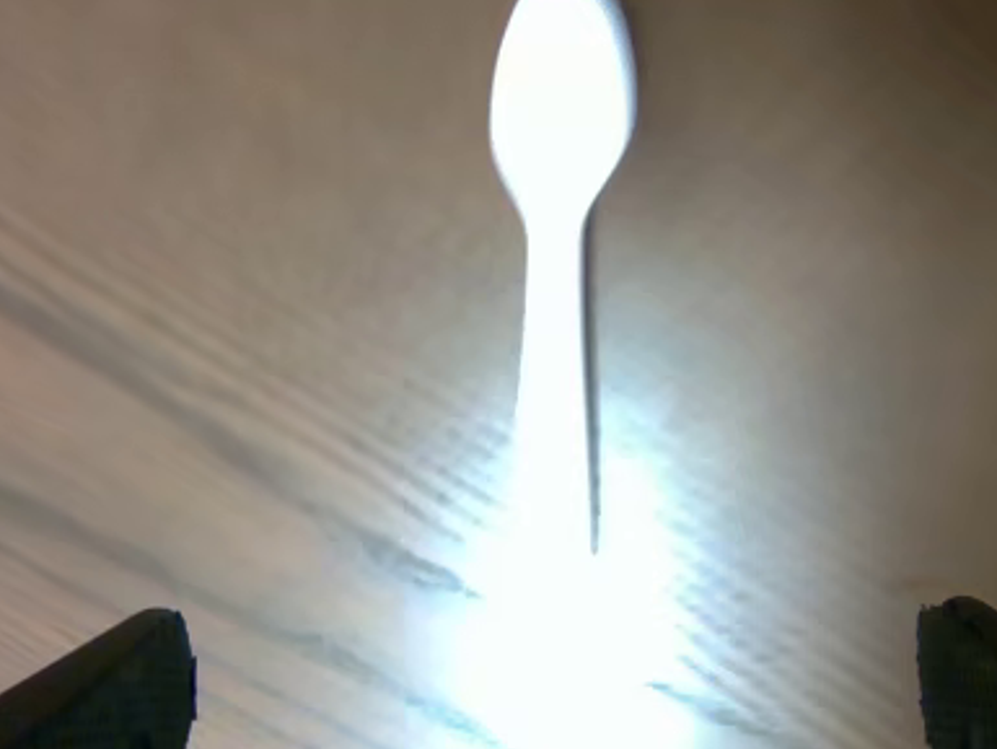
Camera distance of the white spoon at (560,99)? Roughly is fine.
Depth: 20 centimetres.

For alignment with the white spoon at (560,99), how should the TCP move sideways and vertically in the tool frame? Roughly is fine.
Jog 0 centimetres left and 4 centimetres up.

